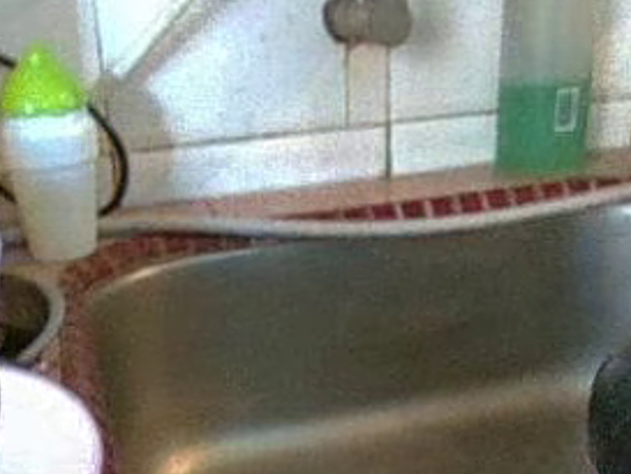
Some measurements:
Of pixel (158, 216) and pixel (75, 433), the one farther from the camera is pixel (158, 216).
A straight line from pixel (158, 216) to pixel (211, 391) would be 114 millimeters long.
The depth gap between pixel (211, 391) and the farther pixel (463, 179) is 92 millimeters.
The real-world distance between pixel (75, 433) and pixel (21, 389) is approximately 24 millimeters.
